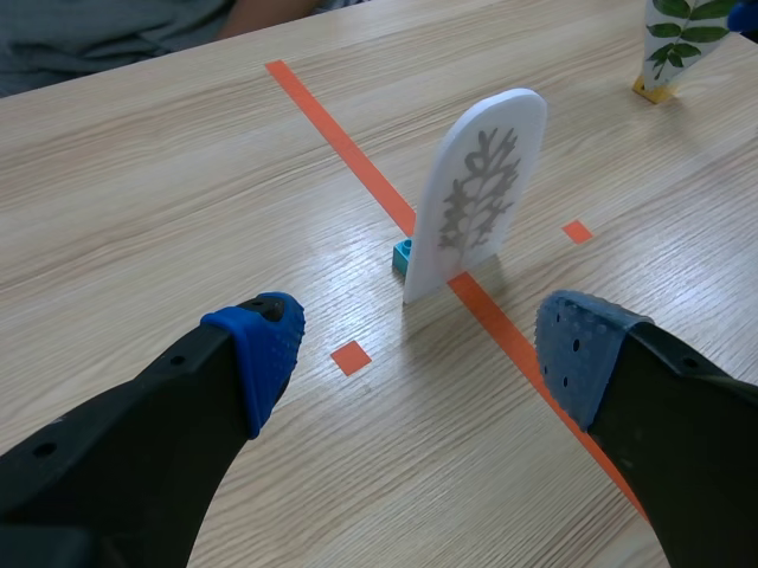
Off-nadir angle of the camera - 31°
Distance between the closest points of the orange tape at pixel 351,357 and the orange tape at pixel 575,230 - 19.0 cm
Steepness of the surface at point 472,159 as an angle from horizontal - 87°
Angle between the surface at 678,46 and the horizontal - 77°
